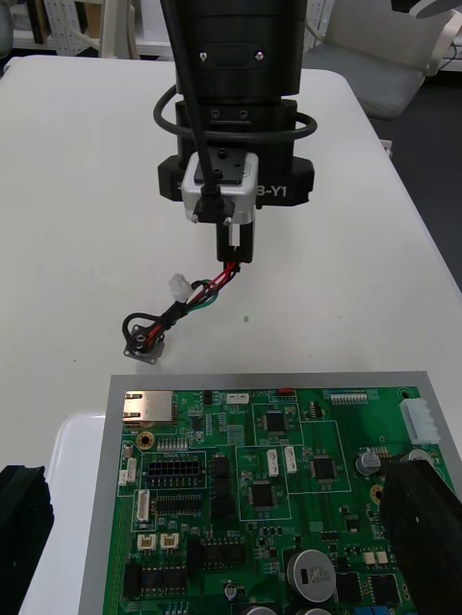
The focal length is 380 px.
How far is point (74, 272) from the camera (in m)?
0.458
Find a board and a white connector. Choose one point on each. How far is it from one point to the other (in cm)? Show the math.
Board: pixel (233, 503), depth ≈ 18.1 cm
White connector: pixel (180, 289), depth ≈ 28.9 cm
Gap in the image plane ≈ 11.4 cm
Depth gap = 28.9 - 18.1 = 10.8 cm
Straight-line distance = √(gap in the image plane² + depth gap²) = √(11.4² + 10.8²) = 15.7 cm
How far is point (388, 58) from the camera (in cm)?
150.2
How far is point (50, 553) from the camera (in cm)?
29.6
